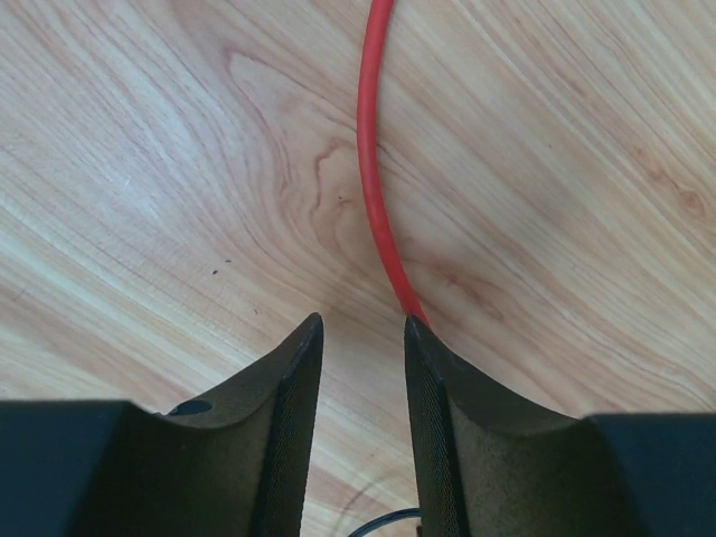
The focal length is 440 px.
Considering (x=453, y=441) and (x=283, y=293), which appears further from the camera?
(x=283, y=293)

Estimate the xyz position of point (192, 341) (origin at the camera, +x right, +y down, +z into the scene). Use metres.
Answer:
(-0.061, 0.025, 0.154)

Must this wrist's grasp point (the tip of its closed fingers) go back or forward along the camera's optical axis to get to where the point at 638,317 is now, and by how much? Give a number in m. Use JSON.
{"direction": "forward", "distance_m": 0.021}

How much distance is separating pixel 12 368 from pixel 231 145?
10.9 centimetres

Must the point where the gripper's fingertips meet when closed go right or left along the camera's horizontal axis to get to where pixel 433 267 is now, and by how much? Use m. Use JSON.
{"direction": "right", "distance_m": 0.025}

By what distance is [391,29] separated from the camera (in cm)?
13.3

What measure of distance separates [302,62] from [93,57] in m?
0.06

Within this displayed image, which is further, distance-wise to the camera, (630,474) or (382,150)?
(382,150)

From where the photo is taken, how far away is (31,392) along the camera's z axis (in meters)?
0.15

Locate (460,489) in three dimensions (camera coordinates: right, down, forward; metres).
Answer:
(0.014, 0.032, 0.065)

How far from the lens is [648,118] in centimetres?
14.8

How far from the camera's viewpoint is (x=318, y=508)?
7.06 inches

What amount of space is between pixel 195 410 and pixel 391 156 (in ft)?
0.33

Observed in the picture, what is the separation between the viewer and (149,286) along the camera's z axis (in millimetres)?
147

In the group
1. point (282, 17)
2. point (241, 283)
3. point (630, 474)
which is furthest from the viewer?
point (241, 283)

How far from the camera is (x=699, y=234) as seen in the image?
0.16 meters

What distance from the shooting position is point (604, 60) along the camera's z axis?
0.465 ft

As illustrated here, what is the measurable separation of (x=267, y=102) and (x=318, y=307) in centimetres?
6.9

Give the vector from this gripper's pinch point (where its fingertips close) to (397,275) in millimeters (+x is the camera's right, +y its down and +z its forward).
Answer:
(12, -19, 2)

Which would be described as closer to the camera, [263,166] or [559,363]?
[263,166]

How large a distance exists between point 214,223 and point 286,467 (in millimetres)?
86

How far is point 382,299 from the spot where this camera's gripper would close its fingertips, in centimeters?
1.5

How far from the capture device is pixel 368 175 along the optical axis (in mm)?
140

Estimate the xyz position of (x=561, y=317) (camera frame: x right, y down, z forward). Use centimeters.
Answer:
(7.5, 1.7, 16.6)

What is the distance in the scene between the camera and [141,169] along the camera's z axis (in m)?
0.14

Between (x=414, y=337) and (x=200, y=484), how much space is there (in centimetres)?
8.4

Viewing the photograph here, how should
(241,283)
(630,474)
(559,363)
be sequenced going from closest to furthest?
(630,474) → (241,283) → (559,363)
